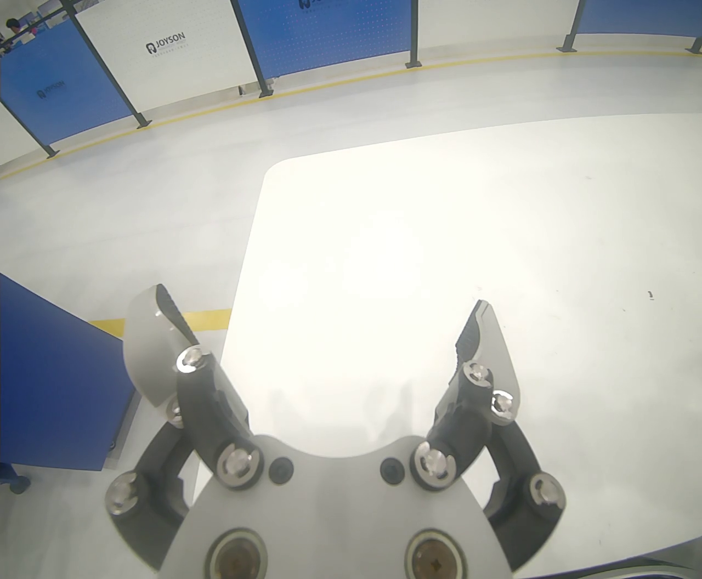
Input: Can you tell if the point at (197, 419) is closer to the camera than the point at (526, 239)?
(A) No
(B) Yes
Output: B
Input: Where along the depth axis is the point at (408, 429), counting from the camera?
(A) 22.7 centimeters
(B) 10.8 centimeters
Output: A
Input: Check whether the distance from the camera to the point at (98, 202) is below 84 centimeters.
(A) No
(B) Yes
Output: A
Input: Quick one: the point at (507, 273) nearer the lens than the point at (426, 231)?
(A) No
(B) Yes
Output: B
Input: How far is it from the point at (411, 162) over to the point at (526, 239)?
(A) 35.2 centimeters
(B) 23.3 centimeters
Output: B
